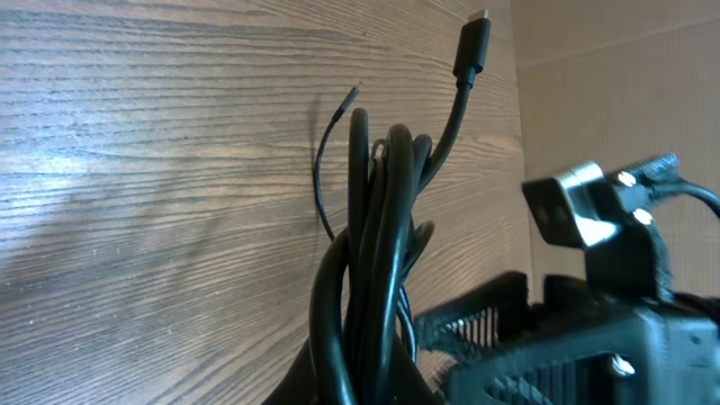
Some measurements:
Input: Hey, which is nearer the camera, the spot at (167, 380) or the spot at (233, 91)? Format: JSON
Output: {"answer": "spot at (167, 380)"}
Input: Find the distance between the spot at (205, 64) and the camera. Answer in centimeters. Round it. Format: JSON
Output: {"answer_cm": 29}
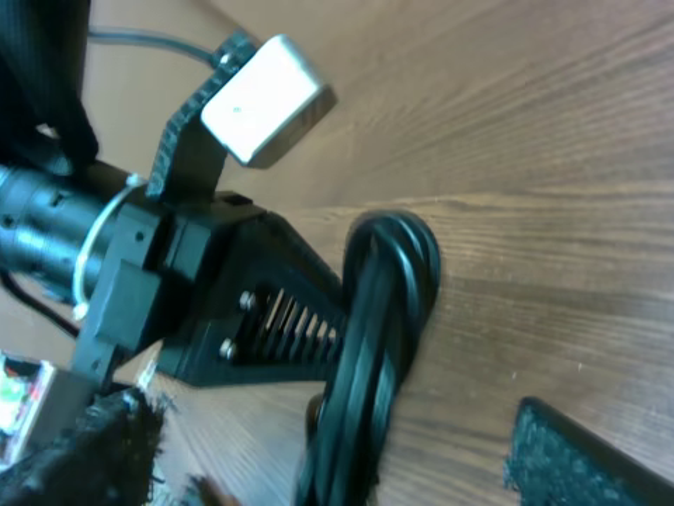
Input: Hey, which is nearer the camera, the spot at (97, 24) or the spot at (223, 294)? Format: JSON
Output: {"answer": "spot at (223, 294)"}
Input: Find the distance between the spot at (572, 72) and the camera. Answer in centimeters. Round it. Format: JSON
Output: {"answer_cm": 34}
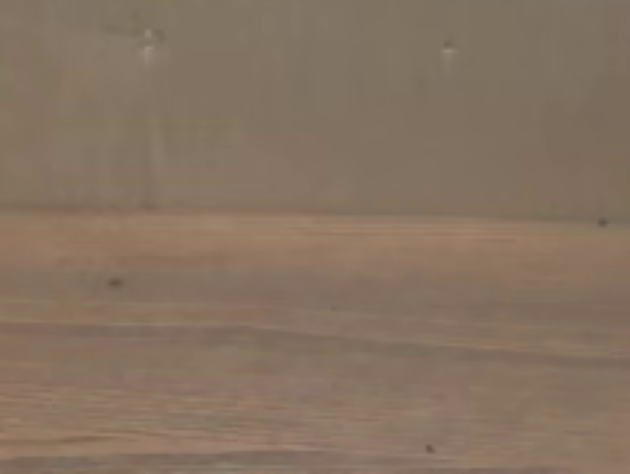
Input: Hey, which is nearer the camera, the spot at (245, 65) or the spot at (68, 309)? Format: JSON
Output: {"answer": "spot at (68, 309)"}
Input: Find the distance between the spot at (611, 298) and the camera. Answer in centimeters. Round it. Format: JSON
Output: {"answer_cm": 53}
